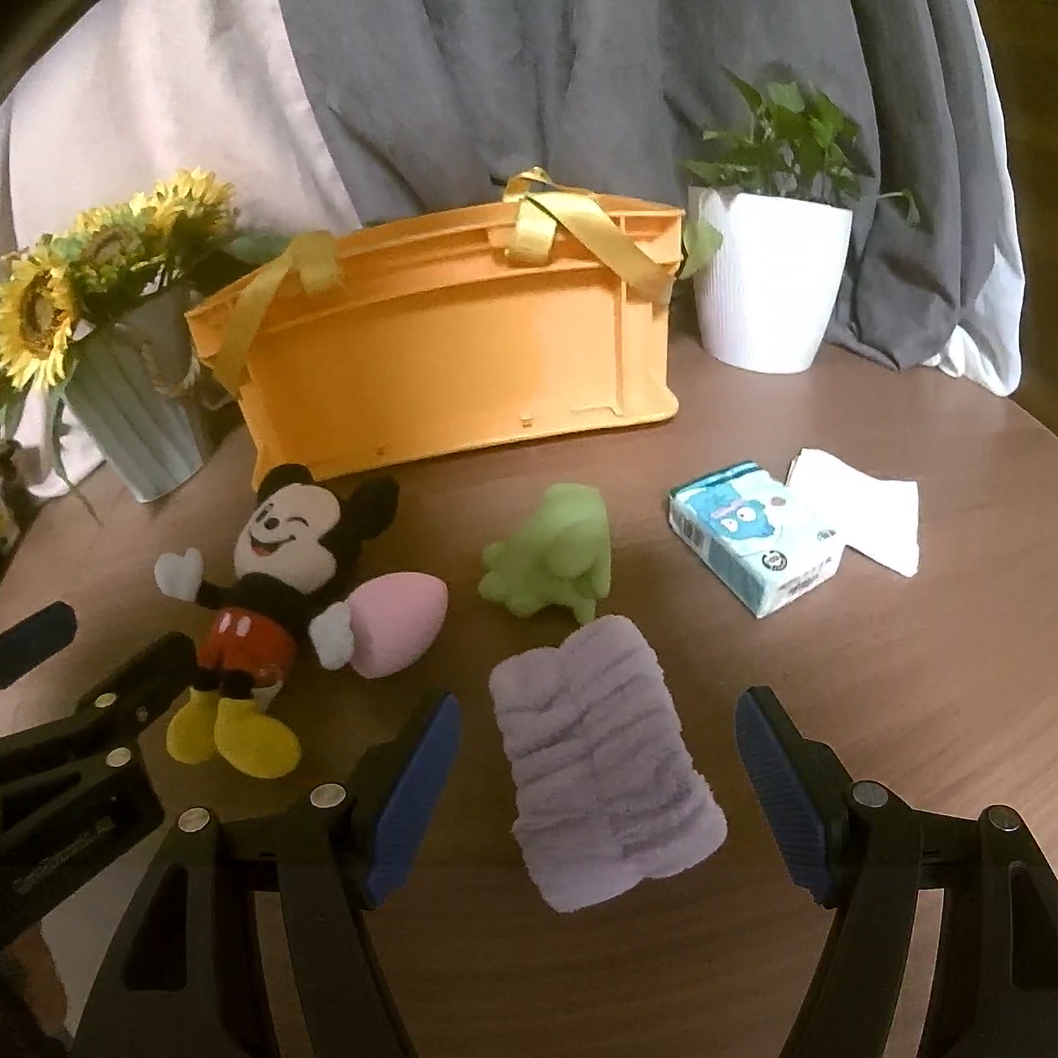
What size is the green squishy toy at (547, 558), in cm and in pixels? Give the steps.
Actual size ~ 5.2 cm
Edge pixels: (541, 611), (557, 483)
Size in the image = sqrt((557 - 541)**2 + (611 - 483)**2) = 129 px
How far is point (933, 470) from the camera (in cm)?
28.9
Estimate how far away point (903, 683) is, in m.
0.18
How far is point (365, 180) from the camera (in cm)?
36.2
